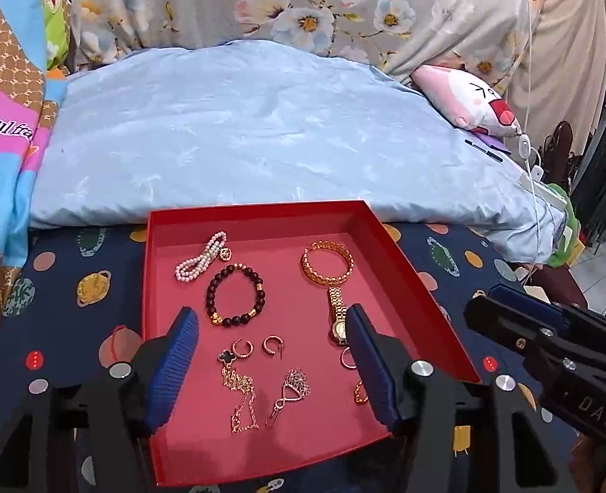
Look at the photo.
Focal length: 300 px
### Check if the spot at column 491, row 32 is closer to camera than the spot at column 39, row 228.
no

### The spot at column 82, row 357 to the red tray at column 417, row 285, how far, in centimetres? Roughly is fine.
31 cm

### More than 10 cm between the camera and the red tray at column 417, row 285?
yes

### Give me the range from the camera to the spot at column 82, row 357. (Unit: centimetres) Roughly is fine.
19 cm

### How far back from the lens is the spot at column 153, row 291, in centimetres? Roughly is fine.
24 cm

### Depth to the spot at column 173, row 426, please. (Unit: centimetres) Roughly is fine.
18 cm

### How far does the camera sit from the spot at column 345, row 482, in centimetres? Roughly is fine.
17 cm

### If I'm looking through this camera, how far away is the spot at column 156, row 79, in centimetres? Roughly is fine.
60 cm

